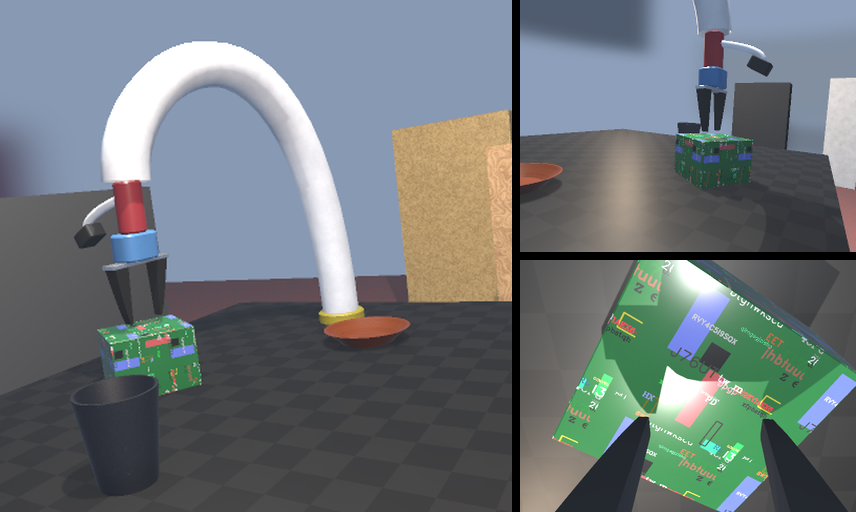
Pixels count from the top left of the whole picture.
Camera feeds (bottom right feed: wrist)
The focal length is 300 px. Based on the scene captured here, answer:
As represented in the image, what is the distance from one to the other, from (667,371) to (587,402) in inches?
1.85

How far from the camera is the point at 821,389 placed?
14.9cm

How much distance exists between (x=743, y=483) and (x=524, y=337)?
199 mm

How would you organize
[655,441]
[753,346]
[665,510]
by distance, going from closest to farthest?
1. [753,346]
2. [655,441]
3. [665,510]

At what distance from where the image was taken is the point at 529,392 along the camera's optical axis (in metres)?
0.264

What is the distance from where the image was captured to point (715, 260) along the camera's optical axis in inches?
8.14

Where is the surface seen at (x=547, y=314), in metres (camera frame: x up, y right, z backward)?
(0.054, -0.106, -0.232)

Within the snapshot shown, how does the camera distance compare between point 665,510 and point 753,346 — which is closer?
point 753,346

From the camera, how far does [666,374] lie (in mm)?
150

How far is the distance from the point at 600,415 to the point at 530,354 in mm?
123

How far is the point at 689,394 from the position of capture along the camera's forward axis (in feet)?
0.507

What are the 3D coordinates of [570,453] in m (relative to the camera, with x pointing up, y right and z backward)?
(-0.065, -0.113, -0.294)

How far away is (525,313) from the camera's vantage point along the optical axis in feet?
0.761

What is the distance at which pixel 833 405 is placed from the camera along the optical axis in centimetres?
15.3

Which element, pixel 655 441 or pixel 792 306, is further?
pixel 792 306

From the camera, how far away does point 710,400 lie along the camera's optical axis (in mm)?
156

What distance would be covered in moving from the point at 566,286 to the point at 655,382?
12.2 cm

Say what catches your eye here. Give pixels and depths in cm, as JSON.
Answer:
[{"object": "box", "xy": [702, 379], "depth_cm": 15.0}]
